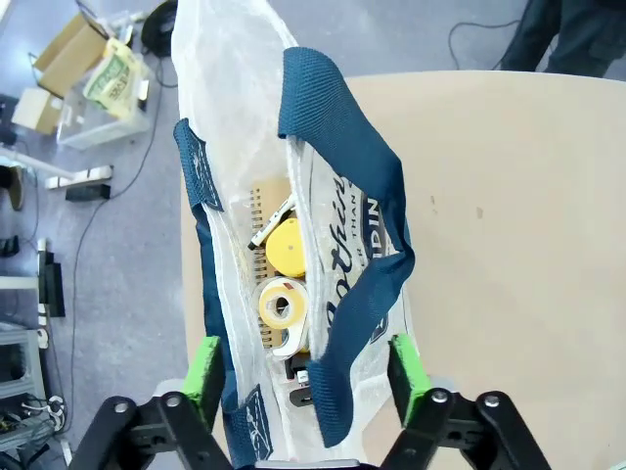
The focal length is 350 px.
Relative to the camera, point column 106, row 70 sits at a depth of 120.6 centimetres.
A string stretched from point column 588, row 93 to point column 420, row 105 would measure 27.2 centimetres.
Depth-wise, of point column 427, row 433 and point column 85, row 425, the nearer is point column 427, row 433.
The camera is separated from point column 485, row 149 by 39.3 centimetres.
